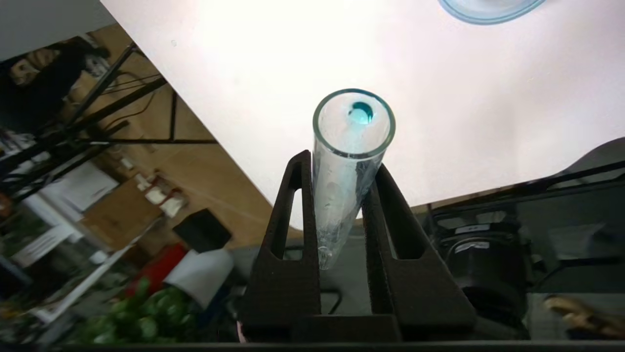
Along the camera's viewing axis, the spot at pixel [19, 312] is 77.0 inches out.
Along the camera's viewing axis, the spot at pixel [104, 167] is 97.1 inches out.
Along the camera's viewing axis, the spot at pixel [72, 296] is 84.0 inches out.
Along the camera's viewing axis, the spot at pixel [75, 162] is 85.2 inches out.
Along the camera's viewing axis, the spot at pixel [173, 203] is 91.1 inches out.
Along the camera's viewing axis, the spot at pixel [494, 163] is 13.3 inches out.
